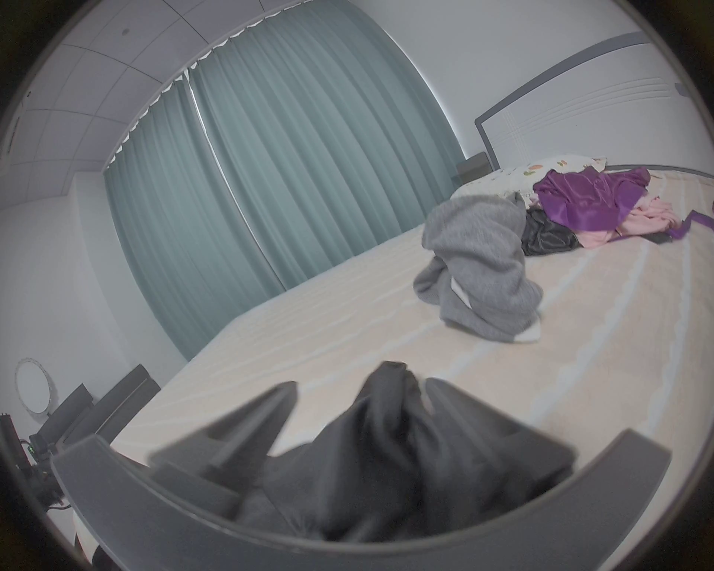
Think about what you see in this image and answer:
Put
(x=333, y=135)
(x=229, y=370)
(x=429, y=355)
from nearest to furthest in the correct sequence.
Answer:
(x=429, y=355) → (x=229, y=370) → (x=333, y=135)

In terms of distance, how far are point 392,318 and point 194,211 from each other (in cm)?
177.5

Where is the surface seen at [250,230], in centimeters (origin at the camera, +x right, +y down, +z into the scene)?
(-79.0, -41.0, 129.0)

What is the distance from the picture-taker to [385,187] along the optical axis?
1248 mm

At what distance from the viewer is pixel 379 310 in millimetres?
334

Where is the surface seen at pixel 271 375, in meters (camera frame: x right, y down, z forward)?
(-0.146, 0.153, 0.294)

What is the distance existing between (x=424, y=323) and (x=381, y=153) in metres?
1.346

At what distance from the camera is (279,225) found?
129.2 centimetres

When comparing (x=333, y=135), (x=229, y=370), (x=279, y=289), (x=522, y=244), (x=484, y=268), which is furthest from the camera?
(x=279, y=289)

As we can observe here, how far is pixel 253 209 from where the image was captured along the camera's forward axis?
4.079 feet

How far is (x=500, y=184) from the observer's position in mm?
557

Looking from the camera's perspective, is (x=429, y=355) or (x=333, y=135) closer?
(x=429, y=355)

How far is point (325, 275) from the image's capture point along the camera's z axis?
37.41 inches

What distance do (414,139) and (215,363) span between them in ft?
5.589

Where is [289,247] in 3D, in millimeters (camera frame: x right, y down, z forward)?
(-490, -277, 1345)

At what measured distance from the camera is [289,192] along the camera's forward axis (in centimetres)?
122.5

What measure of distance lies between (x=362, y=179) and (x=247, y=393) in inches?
52.47

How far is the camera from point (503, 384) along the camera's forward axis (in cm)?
11.6

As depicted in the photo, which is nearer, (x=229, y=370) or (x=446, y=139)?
(x=229, y=370)

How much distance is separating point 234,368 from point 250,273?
117.2cm

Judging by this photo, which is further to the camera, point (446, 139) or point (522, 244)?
point (446, 139)

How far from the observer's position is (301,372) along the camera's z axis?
26.7cm

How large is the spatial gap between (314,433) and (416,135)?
1.663 m
